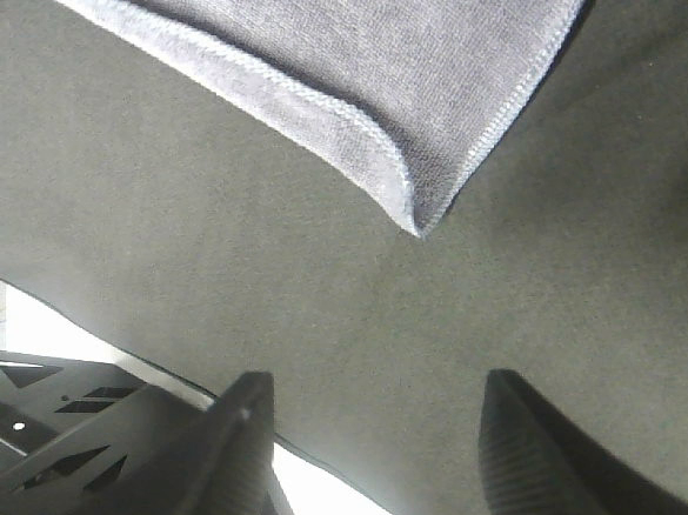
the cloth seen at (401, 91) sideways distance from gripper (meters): 0.01 right
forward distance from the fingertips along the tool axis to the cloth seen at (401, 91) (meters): 0.10
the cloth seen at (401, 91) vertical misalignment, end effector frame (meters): 0.06 up
